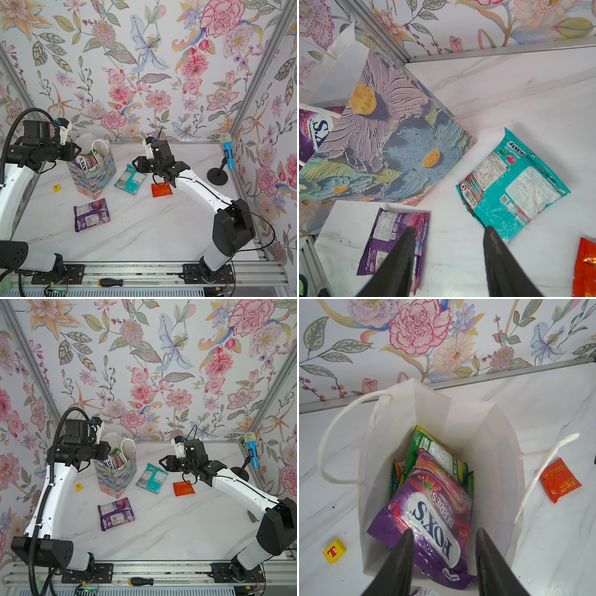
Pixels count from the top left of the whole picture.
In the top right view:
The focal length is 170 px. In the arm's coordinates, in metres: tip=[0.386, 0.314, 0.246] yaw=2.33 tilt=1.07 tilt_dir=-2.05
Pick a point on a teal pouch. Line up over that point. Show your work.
Teal pouch: pixel (512, 180)
Going straight down, the gripper lands at: (519, 237)
Error right in the picture ≈ 0.011 m (measured in the arm's xy plane; from this camera angle, the point appears left of the landing spot)
Error up in the picture ≈ 0.077 m
Picture right, in the arm's axes = (cos(yaw), sin(yaw)) = (cos(2.33), sin(2.33)) = (-0.688, 0.725)
Picture up, in the arm's axes = (-sin(yaw), cos(yaw)) = (-0.725, -0.688)
Move = error right × picture right + error up × picture up = 0.011 × (-0.688, 0.725) + 0.077 × (-0.725, -0.688) = (-0.063, -0.045) m
Goal = tip + move = (0.386, 0.314) + (-0.063, -0.045) = (0.323, 0.269) m
Distance to move = √((-0.063)² + (-0.045)²) = 0.077 m
Lined up before moving (within 0.02 m)? 0.077 ≥ 0.02, so no
